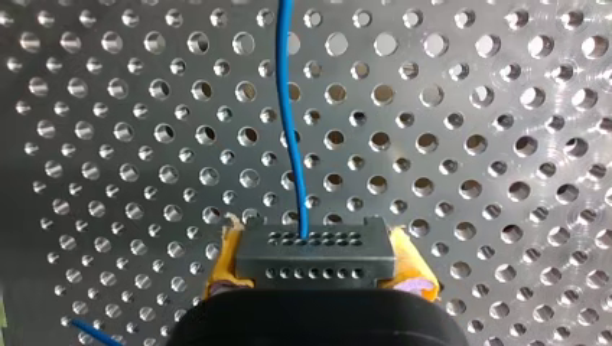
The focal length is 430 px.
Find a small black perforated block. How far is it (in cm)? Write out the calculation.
Location: (342, 258)
Endpoints: (237, 255), (393, 253)
Apparent size = √((393 − 237)² + (255 − 253)²) = 156 px
Physical size ≈ 4.3 cm
Distance = focal length × physical size / apparent size = 430 × 4.3 / 156 = 11.9 cm
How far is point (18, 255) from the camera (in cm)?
23.6
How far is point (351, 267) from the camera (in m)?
0.117
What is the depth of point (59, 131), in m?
0.209
